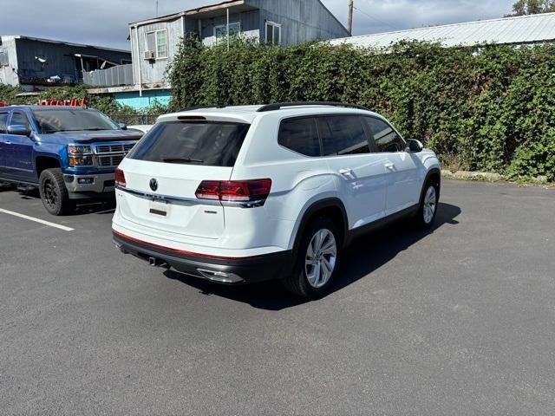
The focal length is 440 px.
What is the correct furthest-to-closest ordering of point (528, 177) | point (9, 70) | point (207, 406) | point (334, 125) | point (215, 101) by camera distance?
point (9, 70) > point (215, 101) > point (528, 177) > point (334, 125) > point (207, 406)

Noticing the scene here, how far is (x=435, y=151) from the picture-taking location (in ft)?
38.2

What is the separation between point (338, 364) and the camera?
3.09 metres

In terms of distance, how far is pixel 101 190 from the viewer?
7.25 m

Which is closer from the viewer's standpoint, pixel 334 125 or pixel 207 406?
pixel 207 406

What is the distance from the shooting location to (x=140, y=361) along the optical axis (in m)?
3.14

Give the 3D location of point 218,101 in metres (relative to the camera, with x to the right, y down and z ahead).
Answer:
(-2.12, -3.79, 15.74)

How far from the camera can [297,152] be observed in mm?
3896

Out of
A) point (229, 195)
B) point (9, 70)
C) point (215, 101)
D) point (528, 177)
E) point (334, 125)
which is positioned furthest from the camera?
point (9, 70)

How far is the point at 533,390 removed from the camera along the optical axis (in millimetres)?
2771

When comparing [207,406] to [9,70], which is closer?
[207,406]

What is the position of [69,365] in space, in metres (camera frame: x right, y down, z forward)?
(-1.46, 1.11, 3.10)

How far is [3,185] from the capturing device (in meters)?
10.6

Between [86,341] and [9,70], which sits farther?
[9,70]

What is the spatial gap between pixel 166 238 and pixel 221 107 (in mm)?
1580

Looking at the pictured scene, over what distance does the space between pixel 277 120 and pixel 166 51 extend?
2130 centimetres

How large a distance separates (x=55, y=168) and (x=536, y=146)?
9870 mm

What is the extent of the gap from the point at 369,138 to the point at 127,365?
11.3 ft

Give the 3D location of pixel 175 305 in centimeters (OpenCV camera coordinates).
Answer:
(-93, 89, 403)

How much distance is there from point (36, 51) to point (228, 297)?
37.5 m

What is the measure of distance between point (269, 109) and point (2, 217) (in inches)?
233

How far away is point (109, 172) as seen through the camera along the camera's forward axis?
23.9ft

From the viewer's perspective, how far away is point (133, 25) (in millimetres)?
23938
